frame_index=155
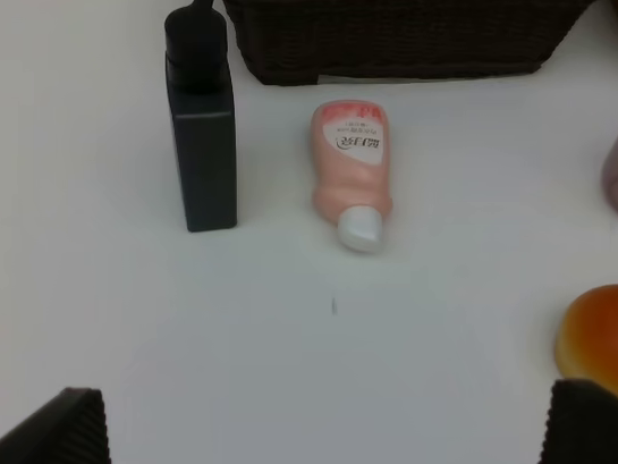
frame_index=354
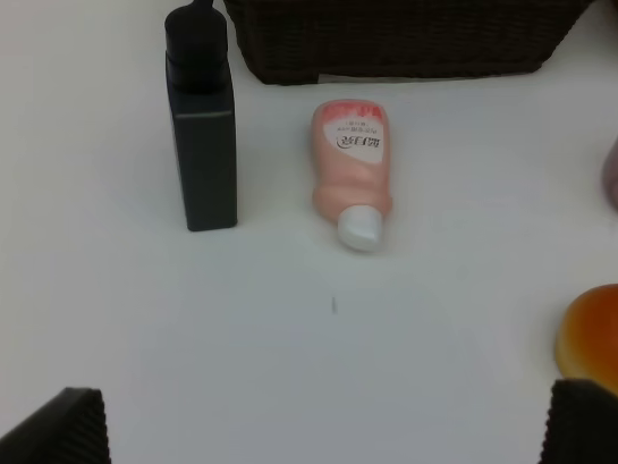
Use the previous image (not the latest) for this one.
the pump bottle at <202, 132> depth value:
375 mm
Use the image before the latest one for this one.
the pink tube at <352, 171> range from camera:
446 mm
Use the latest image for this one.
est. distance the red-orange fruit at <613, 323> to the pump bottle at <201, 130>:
242 mm
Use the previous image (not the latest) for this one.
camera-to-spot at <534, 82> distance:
554 mm
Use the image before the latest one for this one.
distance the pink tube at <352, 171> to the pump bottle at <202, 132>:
112 mm
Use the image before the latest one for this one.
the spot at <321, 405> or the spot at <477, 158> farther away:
The spot at <477, 158>
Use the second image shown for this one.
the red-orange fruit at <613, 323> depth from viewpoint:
366 mm
